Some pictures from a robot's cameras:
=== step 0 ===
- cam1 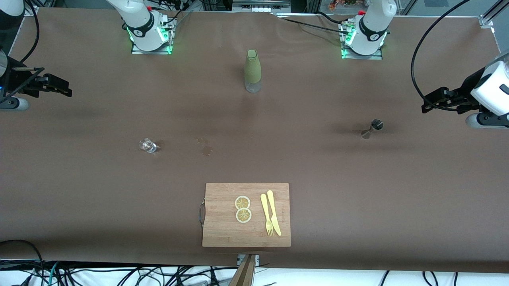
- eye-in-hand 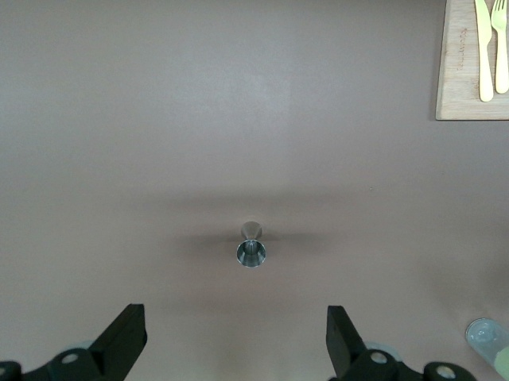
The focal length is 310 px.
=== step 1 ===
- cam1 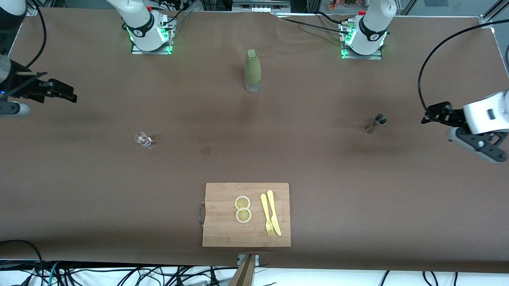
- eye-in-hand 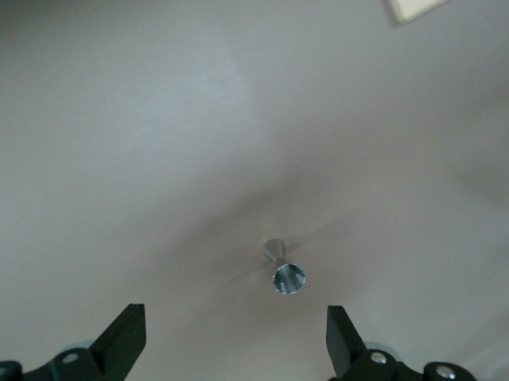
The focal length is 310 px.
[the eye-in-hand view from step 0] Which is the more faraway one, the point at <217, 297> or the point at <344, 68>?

point at <217, 297>

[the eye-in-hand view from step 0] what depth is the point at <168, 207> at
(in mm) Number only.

587

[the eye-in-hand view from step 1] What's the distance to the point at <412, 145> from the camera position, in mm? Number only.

548

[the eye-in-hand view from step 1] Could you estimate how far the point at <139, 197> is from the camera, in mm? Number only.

496

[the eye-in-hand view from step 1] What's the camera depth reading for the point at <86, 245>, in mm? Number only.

499

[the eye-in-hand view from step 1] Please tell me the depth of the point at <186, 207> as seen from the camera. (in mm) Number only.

511

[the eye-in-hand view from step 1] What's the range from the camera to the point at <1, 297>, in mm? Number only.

496

